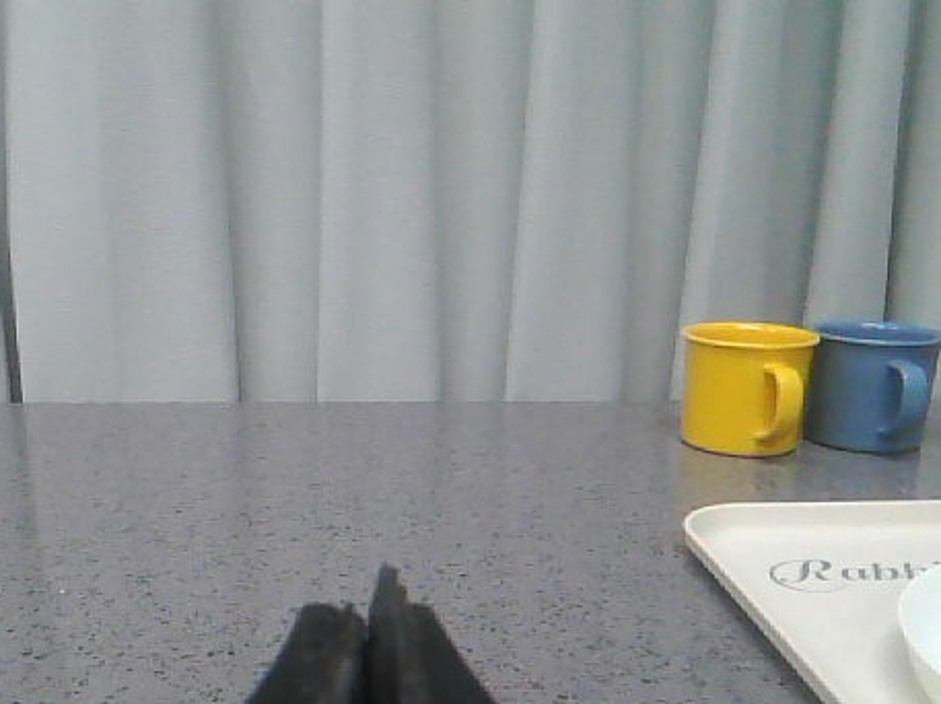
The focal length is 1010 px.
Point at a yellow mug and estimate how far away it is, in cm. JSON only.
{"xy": [746, 369], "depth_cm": 56.9}
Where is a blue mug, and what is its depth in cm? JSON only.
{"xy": [874, 369], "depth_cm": 57.7}
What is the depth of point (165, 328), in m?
0.696
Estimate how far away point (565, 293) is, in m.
0.699
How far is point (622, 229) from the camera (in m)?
0.690
